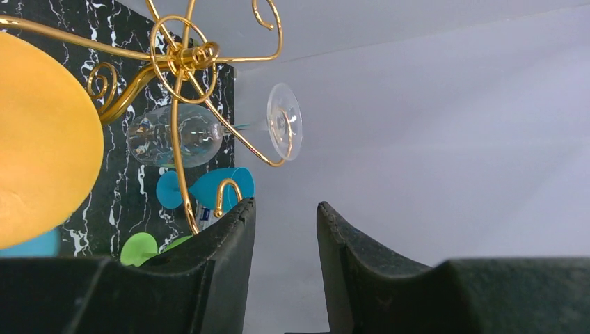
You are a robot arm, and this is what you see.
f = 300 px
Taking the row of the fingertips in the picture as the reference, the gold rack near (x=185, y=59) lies above it.
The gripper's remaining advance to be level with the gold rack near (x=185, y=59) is 4 in.
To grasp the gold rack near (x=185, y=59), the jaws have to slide left.
